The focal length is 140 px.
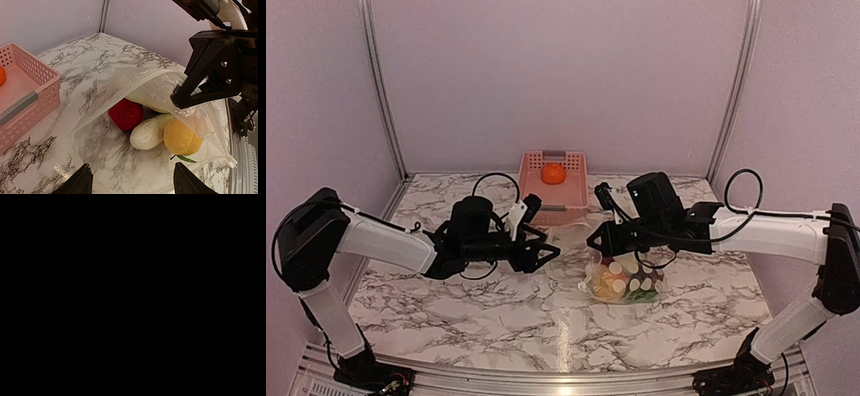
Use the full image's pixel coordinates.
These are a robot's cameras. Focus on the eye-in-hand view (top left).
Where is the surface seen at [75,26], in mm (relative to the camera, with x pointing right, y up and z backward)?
(-262, 341, -532)

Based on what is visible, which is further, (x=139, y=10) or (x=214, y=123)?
(x=139, y=10)

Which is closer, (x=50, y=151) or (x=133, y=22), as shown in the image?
(x=50, y=151)

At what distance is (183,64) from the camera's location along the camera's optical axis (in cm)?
62.2

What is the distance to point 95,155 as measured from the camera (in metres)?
0.224

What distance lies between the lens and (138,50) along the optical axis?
1.948ft

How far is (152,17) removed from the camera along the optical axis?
563 millimetres

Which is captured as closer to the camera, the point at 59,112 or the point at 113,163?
the point at 113,163

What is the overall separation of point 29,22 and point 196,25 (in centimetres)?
66.4

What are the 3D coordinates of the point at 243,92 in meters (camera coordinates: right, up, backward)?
(0.124, 0.009, -0.115)

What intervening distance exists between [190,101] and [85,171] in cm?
11.2

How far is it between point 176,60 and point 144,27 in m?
0.230

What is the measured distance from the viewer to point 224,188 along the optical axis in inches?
8.27

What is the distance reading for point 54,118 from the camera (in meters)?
0.256

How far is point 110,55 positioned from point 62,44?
22.3 centimetres

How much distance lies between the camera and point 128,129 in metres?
0.257

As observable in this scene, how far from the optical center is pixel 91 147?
9.18 inches
